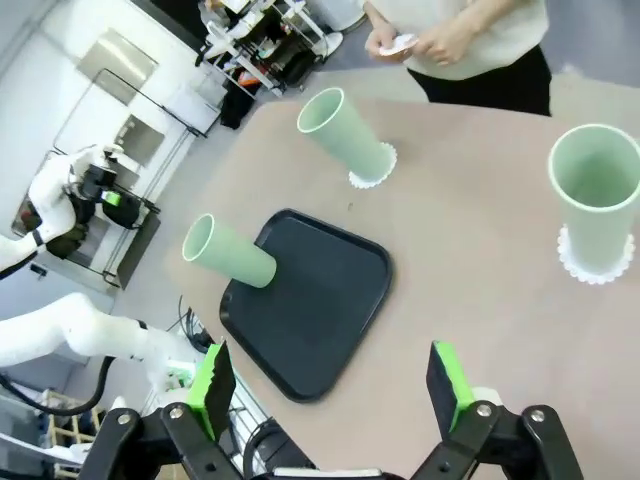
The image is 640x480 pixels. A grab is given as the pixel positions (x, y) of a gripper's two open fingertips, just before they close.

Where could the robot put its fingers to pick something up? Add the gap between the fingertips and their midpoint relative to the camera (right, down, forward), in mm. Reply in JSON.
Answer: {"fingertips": [[314, 149], [361, 112]], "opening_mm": 90, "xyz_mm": [22, -176, 508]}

